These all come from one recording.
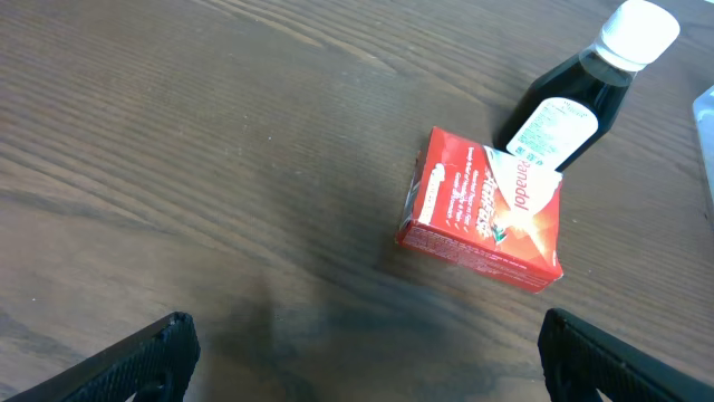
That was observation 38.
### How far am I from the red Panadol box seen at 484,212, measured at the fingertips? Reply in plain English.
12.6 cm, roughly.

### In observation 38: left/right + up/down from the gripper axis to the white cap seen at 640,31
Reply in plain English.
Adjust 13.7 cm right and 7.0 cm up.

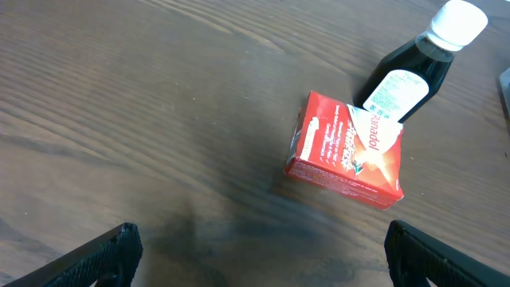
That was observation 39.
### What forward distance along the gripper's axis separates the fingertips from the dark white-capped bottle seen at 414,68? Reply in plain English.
Roughly 13.5 cm ahead of the tips.

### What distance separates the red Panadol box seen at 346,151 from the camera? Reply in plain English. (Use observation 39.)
The camera is 19.6 cm from the red Panadol box seen at 346,151.

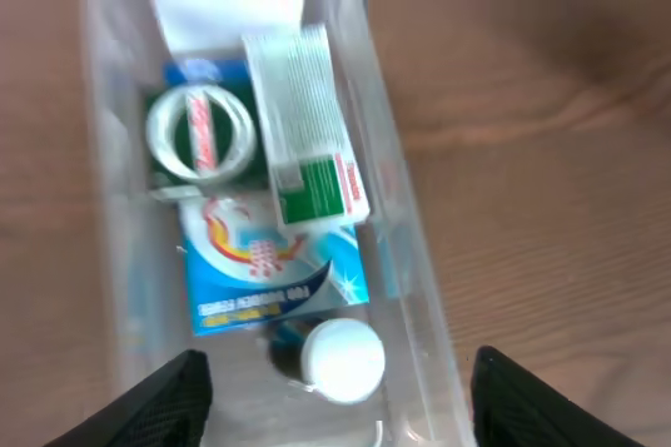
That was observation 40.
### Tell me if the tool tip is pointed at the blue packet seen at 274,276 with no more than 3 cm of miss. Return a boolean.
False

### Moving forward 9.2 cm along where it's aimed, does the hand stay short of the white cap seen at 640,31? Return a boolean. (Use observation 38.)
True

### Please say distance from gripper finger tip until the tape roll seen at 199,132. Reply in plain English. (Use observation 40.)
Around 17.3 cm to the tape roll seen at 199,132.

